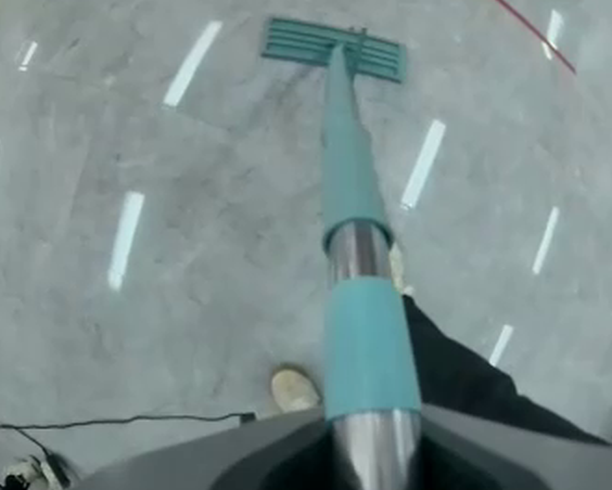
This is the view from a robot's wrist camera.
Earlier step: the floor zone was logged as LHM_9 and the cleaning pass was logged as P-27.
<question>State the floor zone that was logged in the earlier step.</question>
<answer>The floor zone was logged as LHM_9.</answer>
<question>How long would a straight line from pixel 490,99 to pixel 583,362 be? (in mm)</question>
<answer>1171</answer>
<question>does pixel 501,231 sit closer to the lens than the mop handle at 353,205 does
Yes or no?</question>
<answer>No</answer>
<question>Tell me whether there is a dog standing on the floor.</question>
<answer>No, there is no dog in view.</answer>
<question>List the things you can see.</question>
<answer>Mop, shiny floor, shoes, dark trouser leg, black cable, red line</answer>
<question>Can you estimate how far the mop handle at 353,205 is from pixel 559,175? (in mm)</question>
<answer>996</answer>
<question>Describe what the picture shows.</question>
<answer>A teal and silver mop reaches across a shiny grey floor that reflects strips of light, with a person's shoes and dark trouser leg nearby and a black cable at the lower left.</answer>
